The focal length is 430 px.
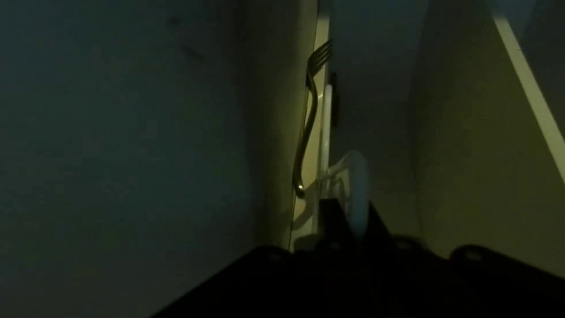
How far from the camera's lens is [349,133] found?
36.96 inches

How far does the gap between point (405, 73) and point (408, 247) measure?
2.773 ft

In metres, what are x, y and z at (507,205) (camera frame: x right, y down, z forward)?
(0.207, 0.043, 0.397)

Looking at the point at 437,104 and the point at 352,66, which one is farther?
the point at 352,66

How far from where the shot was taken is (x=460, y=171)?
0.542 meters

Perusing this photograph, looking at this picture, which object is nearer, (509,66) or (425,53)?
(509,66)

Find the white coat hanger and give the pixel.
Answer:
[358,185]

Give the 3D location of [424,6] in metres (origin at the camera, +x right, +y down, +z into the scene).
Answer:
(0.265, -0.285, 0.813)

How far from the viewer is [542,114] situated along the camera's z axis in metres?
0.349

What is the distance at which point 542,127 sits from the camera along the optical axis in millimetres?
339

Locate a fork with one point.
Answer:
[309,118]

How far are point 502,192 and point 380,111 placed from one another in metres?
0.580

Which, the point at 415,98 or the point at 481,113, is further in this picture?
the point at 415,98

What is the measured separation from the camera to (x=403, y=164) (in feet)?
2.845

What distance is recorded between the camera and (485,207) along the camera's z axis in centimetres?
45.4

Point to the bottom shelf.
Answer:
[323, 27]

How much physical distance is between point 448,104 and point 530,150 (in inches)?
10.92

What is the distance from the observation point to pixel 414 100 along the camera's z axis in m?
0.876

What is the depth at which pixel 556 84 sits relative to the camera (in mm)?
692

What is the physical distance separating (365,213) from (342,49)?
78.7 centimetres
